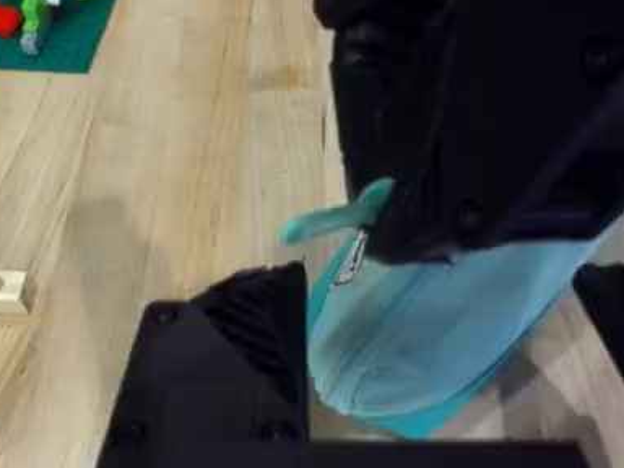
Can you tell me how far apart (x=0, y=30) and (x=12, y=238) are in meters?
0.156

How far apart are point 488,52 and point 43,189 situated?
270mm

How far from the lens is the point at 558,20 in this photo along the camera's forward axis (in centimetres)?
11.1

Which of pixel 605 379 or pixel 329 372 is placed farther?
pixel 605 379

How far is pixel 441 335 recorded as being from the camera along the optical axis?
204mm

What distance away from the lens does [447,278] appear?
0.628ft

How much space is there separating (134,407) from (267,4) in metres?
0.357

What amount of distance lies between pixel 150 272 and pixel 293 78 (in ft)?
0.508

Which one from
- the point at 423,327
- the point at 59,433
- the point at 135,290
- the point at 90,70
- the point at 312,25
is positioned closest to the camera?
the point at 423,327

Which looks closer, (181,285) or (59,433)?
(59,433)

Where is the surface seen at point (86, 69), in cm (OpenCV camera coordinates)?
(-14.1, -10.3, 37.0)

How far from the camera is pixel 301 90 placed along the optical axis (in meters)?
0.366

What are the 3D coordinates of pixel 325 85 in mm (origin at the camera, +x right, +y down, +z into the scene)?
(9, -93, 369)

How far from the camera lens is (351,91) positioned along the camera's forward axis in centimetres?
18.0

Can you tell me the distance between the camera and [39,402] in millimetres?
260

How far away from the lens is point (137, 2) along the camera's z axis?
409mm

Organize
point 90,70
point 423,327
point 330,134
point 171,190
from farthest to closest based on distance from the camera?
point 90,70
point 330,134
point 171,190
point 423,327

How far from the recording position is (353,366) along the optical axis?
212 mm

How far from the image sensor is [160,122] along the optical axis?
349 mm

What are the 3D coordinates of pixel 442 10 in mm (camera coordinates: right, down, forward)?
(35, -60, 160)

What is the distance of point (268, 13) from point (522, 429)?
0.303m

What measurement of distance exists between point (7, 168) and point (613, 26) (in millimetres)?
317

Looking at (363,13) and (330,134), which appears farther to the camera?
(330,134)
